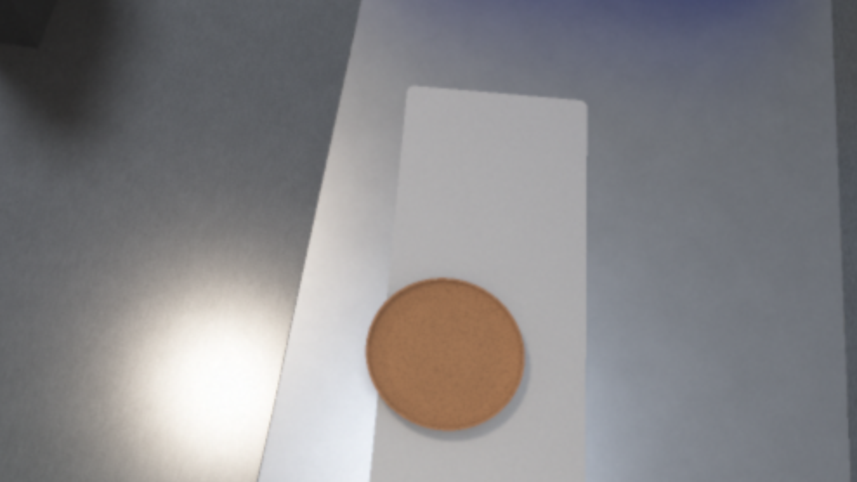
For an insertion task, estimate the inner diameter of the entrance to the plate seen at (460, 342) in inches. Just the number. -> 7.2
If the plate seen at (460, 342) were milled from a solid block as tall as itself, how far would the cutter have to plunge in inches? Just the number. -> 0.5
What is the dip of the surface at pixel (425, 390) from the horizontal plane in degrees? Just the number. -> 0
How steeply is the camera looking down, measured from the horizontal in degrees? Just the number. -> 65
